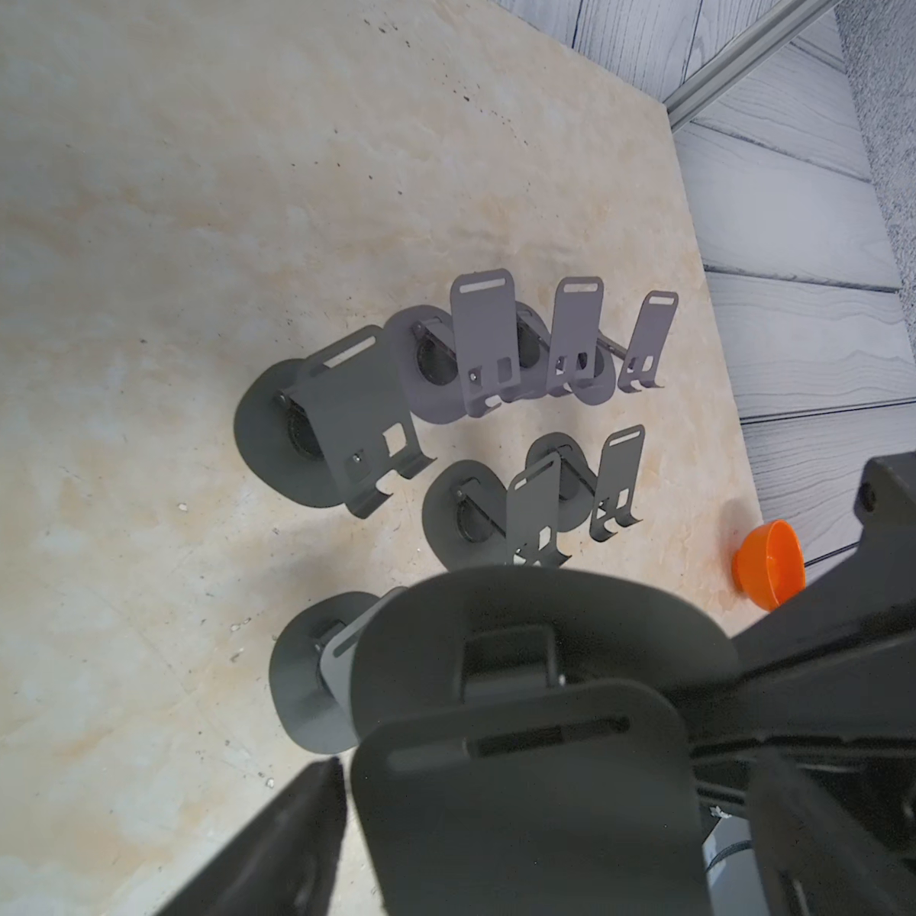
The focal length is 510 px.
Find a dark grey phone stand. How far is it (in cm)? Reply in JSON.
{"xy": [322, 411], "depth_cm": 25.1}
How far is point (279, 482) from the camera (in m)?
0.294
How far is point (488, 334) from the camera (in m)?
0.335
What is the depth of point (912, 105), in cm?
58.5
